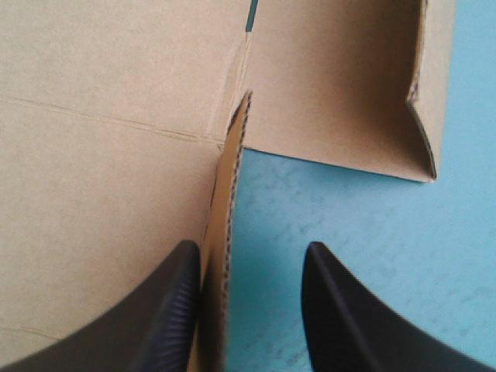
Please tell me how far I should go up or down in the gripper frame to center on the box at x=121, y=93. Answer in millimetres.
up 40
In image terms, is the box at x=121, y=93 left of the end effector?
yes
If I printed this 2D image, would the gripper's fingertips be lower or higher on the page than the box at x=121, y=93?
lower
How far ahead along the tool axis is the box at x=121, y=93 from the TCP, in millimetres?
90
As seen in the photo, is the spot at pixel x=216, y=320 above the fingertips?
no
